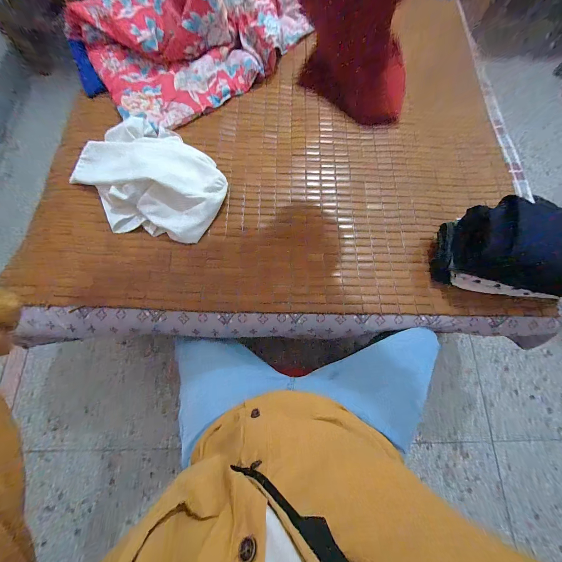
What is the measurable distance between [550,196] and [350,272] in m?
1.736

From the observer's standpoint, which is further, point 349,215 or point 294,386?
point 349,215

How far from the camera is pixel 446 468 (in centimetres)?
87.2

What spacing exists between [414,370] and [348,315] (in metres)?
0.168

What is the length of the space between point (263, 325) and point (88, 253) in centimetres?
46.4

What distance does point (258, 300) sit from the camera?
567mm

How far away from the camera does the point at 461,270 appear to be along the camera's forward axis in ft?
1.878

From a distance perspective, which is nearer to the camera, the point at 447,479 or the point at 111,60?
the point at 111,60

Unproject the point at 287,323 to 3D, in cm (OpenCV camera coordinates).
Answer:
(1.4, 9.7, 56.1)

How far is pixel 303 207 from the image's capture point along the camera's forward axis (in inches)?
25.94

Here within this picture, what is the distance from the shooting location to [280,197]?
667 millimetres

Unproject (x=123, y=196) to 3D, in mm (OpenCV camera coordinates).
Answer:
(-380, -203, 590)

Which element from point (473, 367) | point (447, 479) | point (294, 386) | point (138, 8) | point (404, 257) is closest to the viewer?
point (294, 386)

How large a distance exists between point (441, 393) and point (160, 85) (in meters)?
1.428

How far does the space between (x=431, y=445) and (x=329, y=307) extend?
76.4cm

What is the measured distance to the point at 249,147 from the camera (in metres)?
0.728

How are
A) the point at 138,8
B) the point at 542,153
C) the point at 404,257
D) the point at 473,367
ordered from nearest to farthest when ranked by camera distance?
the point at 404,257
the point at 138,8
the point at 473,367
the point at 542,153

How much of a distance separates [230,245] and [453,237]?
0.530m

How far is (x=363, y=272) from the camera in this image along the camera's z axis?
0.597 meters

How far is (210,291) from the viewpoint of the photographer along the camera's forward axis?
57.2cm

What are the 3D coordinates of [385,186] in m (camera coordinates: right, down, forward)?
(0.290, -0.260, 0.677)

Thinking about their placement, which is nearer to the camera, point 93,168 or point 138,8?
point 93,168

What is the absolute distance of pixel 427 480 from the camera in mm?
846
